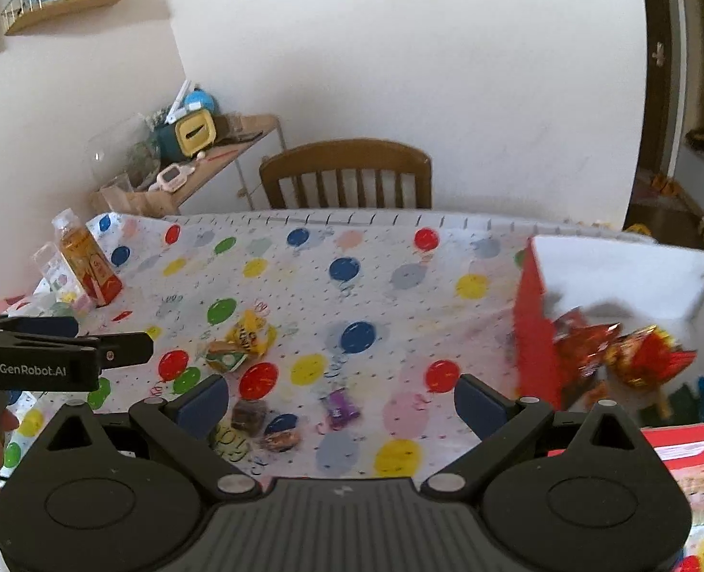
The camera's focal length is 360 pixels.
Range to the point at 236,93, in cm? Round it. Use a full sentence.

Seen from the camera, the point at 236,93 lies at a depth of 113 centimetres.

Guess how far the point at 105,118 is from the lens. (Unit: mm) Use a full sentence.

From where the picture was taken, the point at 105,118 is about 800 millimetres away.

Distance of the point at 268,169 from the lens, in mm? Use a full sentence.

From the viewpoint of this photo, the point at 268,169 is 879 millimetres away.

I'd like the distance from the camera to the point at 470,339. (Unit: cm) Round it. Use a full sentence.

The depth of the point at 470,339 is 37 centimetres.

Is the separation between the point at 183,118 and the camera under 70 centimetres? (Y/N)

N

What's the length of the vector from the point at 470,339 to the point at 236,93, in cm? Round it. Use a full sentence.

A string stretched from the point at 470,339 to the point at 236,93 would measure 121 centimetres.

